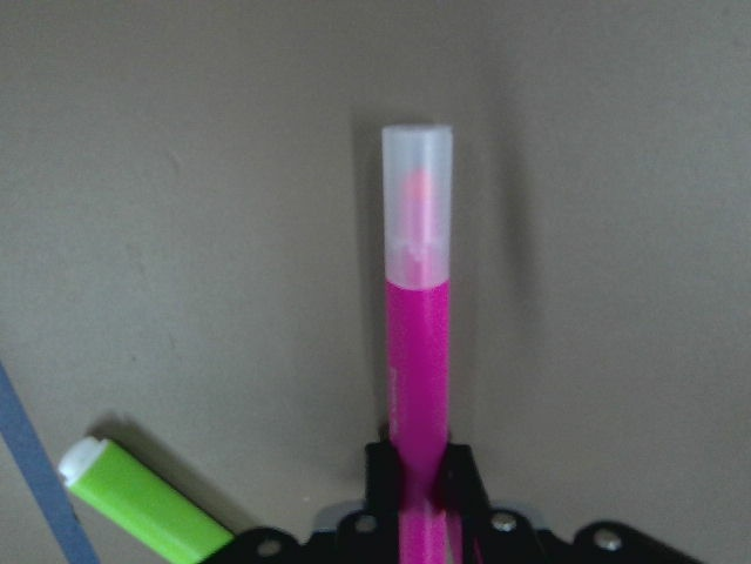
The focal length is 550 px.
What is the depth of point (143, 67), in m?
0.122
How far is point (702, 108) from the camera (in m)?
0.123
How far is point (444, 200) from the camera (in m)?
0.125
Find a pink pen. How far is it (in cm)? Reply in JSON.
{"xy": [415, 149], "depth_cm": 11.9}
